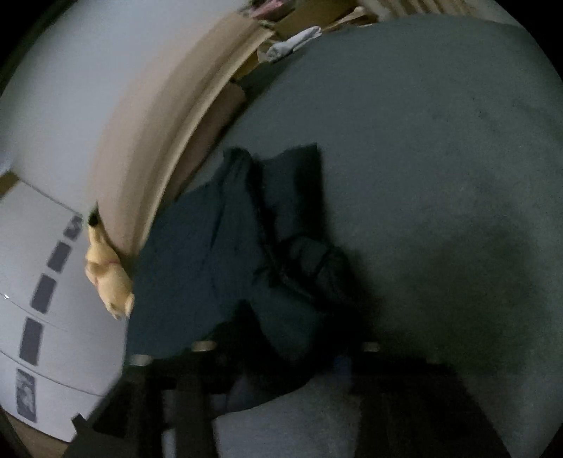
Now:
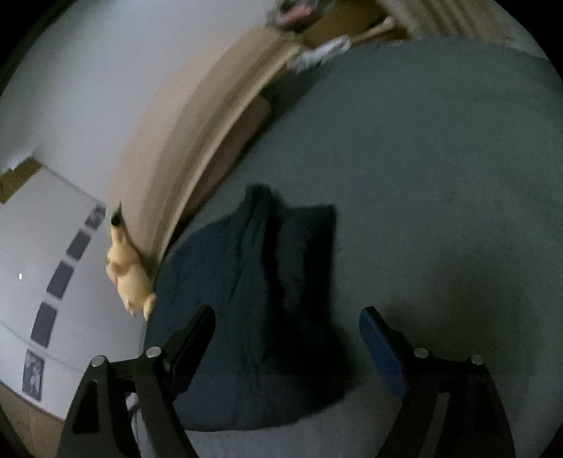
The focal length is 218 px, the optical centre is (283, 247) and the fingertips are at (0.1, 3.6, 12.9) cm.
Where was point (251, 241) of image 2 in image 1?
[234, 186]
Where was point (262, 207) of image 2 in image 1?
[242, 159]
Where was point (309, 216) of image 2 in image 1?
[295, 152]
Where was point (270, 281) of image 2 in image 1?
[258, 209]
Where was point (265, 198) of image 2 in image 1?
[244, 155]
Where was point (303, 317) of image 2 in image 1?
[304, 235]
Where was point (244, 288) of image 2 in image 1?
[228, 226]
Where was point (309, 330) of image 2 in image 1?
[314, 249]
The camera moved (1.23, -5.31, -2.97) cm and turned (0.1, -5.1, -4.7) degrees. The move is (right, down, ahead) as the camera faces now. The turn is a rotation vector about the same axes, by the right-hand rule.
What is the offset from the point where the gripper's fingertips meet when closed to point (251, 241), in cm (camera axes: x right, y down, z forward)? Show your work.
In image 1: (234, 186)
Lens distortion: small
With the camera's turn undone = (234, 186) rotated by (-0.1, 5.1, 4.7) degrees = (259, 184)
Disparity in y = 184 - 241 = -57 px
Pixels from centre = 184 - 247 = -63 px
Depth = (focal length × move down - pixels from centre × move ahead) / disparity = (218 × (-5.31) - (-63) × (-2.97)) / (-57) = (-1157.58 - 187.11) / (-57) = -1344.69 / (-57) = 23.6 cm
Right of the camera = (x - centre x) × depth / focal length = (251 - 283) × 23.6 / 218 = -3.5 cm
Down from the camera = (y - centre y) × depth / focal length = (241 - 247) × 23.6 / 218 = -0.6 cm
From the fingertips = (right, down, depth) - fingertips = (-3.5, -0.6, 23.6) - (0.1, 3.6, 12.9) = (-3.6, -4.2, 10.7) cm
Is that point where the fingertips would close? no
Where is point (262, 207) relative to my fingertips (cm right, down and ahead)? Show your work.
In image 1: (242, 159)
Lens distortion: too large to triangulate
Depth by eye ≈ 25.8 cm
Right of the camera = (x - centre x) × depth / focal length = (262 - 283) × 25.8 / 218 = -2.5 cm
Down from the camera = (y - centre y) × depth / focal length = (207 - 247) × 25.8 / 218 = -4.7 cm
From the fingertips = (right, down, depth) - fingertips = (-2.5, -4.7, 25.8) - (0.1, 3.6, 12.9) = (-2.6, -8.3, 12.9) cm
Is that point where the fingertips would close? no
